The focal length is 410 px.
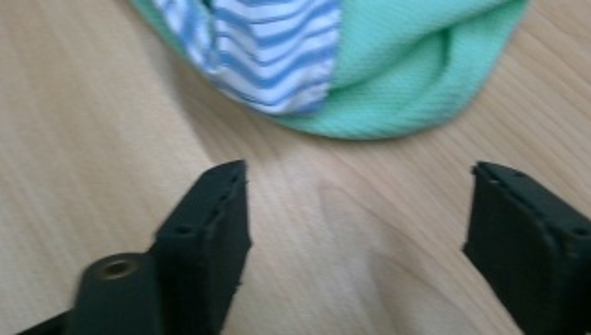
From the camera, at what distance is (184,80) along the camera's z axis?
0.487 feet

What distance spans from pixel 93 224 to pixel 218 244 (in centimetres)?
7.3

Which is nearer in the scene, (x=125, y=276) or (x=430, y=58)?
(x=125, y=276)

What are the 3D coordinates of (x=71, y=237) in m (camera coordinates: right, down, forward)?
(-0.067, 0.021, 0.127)

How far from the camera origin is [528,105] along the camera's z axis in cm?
15.3

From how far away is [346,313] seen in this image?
4.83 inches

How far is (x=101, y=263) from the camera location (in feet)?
0.222

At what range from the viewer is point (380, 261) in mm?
129

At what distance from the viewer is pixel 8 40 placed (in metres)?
0.151

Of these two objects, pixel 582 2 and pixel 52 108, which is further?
pixel 582 2

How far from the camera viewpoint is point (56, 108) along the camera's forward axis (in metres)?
0.142

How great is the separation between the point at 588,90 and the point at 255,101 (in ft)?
0.450

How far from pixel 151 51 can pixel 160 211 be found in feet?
0.201

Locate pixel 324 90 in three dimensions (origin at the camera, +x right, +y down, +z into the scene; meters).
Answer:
(0.010, -0.025, 0.132)

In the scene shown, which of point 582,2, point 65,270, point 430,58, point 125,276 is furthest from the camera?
point 582,2

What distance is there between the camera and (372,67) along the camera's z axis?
14.1 centimetres

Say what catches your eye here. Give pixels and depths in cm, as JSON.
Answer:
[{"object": "cloth", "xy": [350, 32], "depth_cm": 14.2}]

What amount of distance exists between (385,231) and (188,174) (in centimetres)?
6.8
